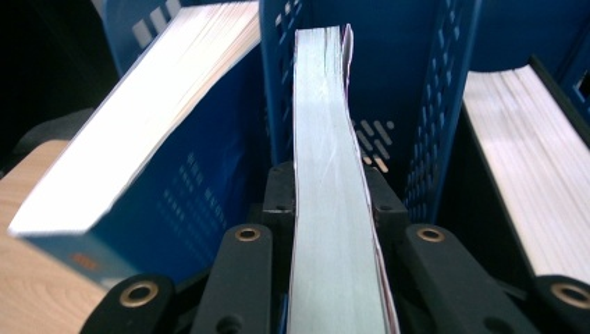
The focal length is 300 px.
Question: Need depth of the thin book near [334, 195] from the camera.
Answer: 3.2 inches

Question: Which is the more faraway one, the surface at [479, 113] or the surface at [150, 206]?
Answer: the surface at [479, 113]

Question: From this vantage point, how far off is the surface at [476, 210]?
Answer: 5.0 inches

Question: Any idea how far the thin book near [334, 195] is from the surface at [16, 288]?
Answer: 17.9 inches

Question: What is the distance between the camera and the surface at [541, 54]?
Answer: 7.4 inches

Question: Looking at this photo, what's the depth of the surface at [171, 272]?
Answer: 4.7 inches

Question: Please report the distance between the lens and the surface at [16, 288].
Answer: 13.9 inches

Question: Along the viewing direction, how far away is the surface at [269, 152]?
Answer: 8.2 inches

